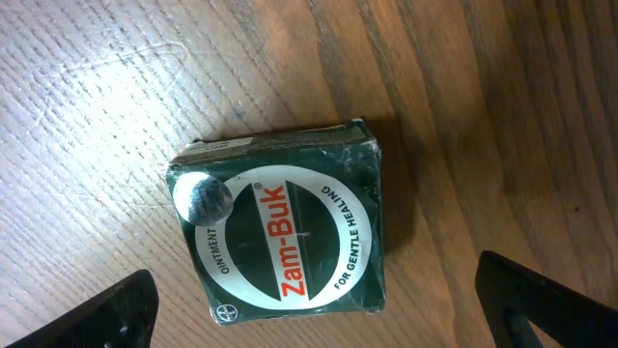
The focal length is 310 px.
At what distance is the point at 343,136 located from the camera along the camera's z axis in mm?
96

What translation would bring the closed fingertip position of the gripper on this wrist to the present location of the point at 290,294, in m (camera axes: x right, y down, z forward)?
(-0.005, 0.007, 0.012)

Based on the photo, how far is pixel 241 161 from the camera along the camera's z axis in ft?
0.291

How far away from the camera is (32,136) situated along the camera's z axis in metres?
0.109

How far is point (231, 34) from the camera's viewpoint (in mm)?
97

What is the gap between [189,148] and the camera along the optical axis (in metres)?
0.106

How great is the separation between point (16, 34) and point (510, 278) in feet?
0.516

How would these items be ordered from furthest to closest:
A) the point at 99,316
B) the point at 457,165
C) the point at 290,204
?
the point at 457,165
the point at 290,204
the point at 99,316

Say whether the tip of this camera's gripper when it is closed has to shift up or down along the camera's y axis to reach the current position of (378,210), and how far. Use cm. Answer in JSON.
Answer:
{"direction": "up", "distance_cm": 2.4}

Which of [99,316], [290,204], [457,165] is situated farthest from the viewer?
[457,165]

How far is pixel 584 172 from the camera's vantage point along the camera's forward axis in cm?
11.8

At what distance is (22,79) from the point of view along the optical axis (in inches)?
3.99

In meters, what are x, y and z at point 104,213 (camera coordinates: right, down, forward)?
(-0.079, 0.016, 0.122)

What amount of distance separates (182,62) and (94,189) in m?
0.061

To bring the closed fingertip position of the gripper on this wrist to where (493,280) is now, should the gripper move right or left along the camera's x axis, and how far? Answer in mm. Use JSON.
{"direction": "right", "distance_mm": 51}

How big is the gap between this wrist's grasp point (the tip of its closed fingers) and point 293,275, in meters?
0.010

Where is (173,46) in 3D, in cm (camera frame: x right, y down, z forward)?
(-4.2, -4.0, 9.8)

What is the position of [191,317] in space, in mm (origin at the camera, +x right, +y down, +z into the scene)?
(-53, 67, 145)

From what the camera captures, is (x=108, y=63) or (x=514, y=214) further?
(x=514, y=214)

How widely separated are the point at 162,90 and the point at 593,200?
168mm

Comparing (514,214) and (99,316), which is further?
(514,214)

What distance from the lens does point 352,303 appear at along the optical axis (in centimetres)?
10.8

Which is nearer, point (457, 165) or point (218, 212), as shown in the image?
point (218, 212)

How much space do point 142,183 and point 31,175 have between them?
4.1 centimetres

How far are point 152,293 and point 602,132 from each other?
0.162 meters

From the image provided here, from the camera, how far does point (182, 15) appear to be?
9.5 centimetres

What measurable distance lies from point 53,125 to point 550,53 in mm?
169
